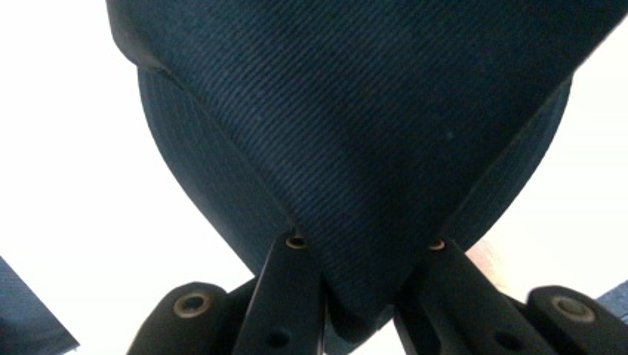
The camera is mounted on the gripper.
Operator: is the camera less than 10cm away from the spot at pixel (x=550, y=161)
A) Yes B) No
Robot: B)
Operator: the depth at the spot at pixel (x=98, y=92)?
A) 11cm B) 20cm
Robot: B)
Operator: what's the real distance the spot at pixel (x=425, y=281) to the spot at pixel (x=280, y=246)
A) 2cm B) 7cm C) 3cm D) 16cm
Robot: C)
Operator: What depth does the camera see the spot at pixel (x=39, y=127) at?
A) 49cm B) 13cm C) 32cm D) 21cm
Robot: D)
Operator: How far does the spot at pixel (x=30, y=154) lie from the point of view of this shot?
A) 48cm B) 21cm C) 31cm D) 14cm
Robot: B)
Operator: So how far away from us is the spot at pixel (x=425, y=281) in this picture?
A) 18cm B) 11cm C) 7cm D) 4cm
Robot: C)
